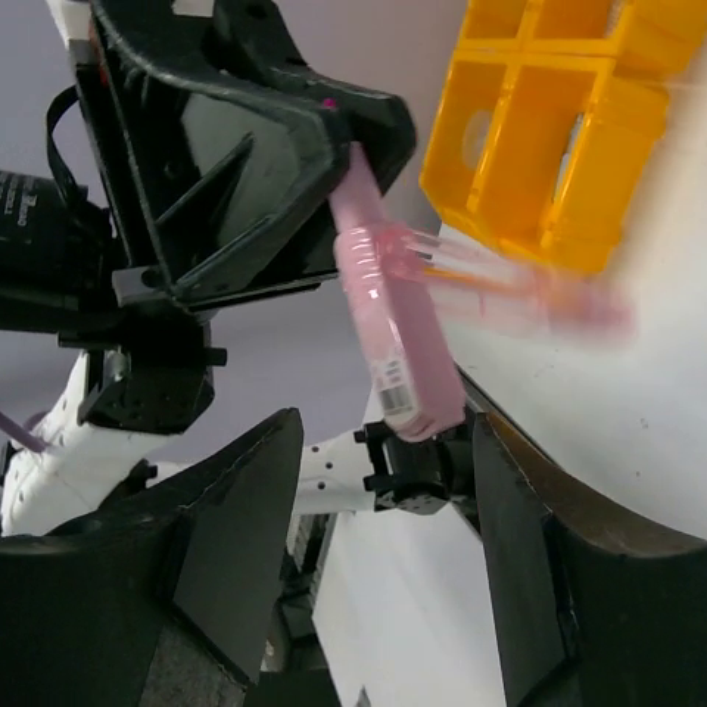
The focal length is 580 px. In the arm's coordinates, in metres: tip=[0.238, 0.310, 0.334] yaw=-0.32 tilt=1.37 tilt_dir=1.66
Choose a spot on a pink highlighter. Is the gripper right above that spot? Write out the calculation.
Pink highlighter: at (416, 379)
Going straight down, the gripper lands: right of the image
Error right in the image ~ 0.032 m, after correcting for the viewing angle (in raw pixels, the point is left of the landing spot)
Error up in the image ~ 0.005 m
Image right, in the arm's axes = (cos(yaw), sin(yaw)) = (cos(-0.32), sin(-0.32)) = (0.949, -0.315)
Image up, in the arm's axes = (-sin(yaw), cos(yaw)) = (0.315, 0.949)
Move = error right * image right + error up * image up = 0.032 * (0.949, -0.315) + 0.005 * (0.315, 0.949) = (0.032, -0.005) m
Target = tip + move = (0.238, 0.310) + (0.032, -0.005) = (0.270, 0.305) m
Length of the move = sqrt(0.032**2 + (-0.005)**2) = 0.032 m
Lined up (within 0.02 m)? 0.032 >= 0.02, so no
